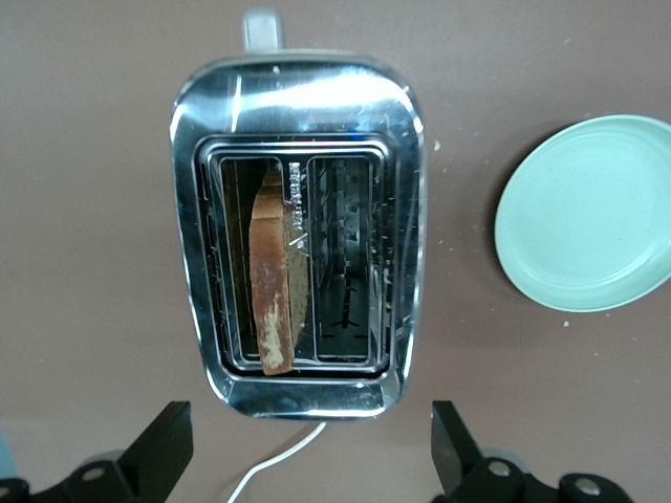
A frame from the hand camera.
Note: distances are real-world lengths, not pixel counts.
Prompt: The spot at <412, 109> and the spot at <129, 408>: distance?
Response: I'd say 53.3 cm.

Prompt: The spot at <207, 359> and the spot at <548, 397>: distance?
Response: I'd say 42.5 cm.

Prompt: The spot at <70, 72> and the spot at <107, 455>: distance?
Response: I'd say 50.1 cm.

Prompt: What's the z-distance of the spot at <129, 408> from the camera?
Response: Depth: 54.0 cm.

